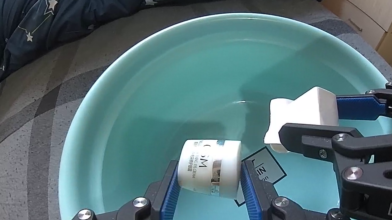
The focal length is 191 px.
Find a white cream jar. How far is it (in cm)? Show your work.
Location: (210, 169)
Endpoints: (177, 165), (240, 170)
Size in the image = sqrt((240 - 177)^2 + (170 - 165)^2) = 63 px
Actual size ≈ 3.6 cm
Distance = focal length * actual size / size in the image = 191 * 3.6 / 63 = 10.9 cm
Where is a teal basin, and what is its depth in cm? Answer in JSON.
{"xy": [157, 52], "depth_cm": 15.8}
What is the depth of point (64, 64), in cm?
28.8
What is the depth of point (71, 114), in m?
0.222
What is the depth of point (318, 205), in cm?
15.1
